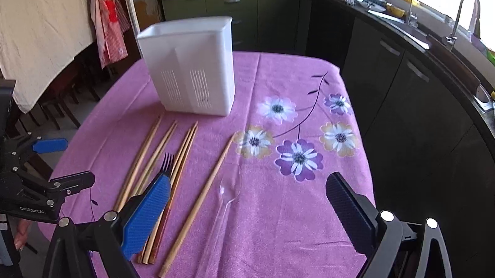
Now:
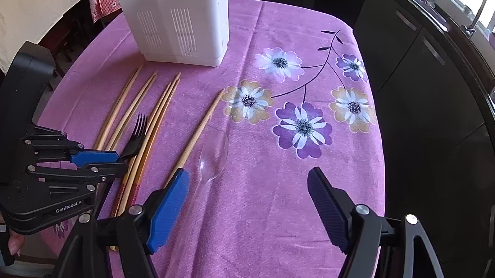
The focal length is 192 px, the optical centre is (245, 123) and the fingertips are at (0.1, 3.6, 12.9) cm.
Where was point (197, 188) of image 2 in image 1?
[219, 209]
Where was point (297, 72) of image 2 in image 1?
[291, 115]
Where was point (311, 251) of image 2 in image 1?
[314, 252]
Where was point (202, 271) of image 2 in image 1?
[226, 274]
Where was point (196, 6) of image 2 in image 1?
[210, 69]
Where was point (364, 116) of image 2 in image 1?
[349, 143]
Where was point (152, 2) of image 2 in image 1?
[174, 63]
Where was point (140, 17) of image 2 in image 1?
[163, 75]
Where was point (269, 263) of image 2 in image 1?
[281, 264]
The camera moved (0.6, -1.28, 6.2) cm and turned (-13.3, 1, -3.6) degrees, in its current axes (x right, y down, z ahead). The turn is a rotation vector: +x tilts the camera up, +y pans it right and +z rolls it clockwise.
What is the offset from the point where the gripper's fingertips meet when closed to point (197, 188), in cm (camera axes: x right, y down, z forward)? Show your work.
In image 1: (219, 209)
Lens distortion: too large to triangulate
Estimated depth ≈ 17.9 cm
Right of the camera ≈ -4.8 cm
Down from the camera ≈ 6.5 cm
From the fingertips = (right, down, depth) - fingertips = (-4.8, 6.5, 17.9) - (0.1, 3.6, 12.9) = (-4.9, 2.9, 5.0) cm
Between the fingers? no
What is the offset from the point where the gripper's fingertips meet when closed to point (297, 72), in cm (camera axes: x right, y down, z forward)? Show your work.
In image 1: (291, 115)
Lens distortion: small
Without the rotation = (291, 115) rotated by (13.3, -1, 3.6) degrees = (291, 72)
Disparity in x = 291 - 297 = -6 px, too small to triangulate
Estimated depth ≈ 26.0 cm
Right of the camera ≈ 7.3 cm
Down from the camera ≈ -7.3 cm
From the fingertips = (right, down, depth) - fingertips = (7.3, -7.3, 26.0) - (0.1, 3.6, 12.9) = (7.2, -10.9, 13.1) cm
Between the fingers? no
